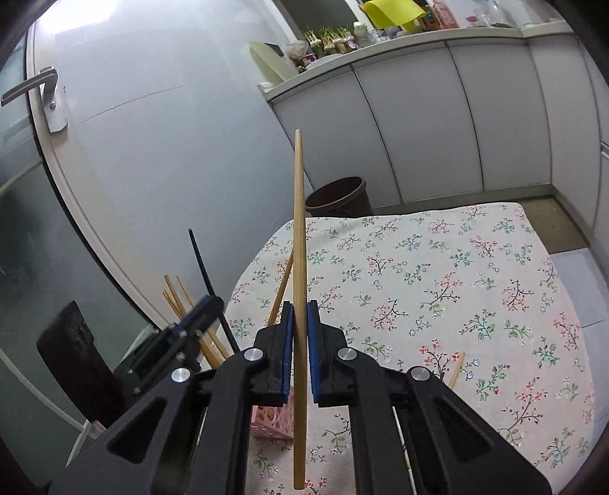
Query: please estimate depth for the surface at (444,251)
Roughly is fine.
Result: Depth: 0.36 m.
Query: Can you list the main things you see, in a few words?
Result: Wooden chopsticks, floral-covered table, dark bin, cabinets, door, black gripper
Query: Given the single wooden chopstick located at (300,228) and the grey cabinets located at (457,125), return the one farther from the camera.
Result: It would be the grey cabinets.
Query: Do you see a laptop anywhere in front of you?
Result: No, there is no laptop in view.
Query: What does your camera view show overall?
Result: A black gripper with blue fingertips is at a wooden chopstick over a table with a floral cover, in a room with pale cabinets and a door.
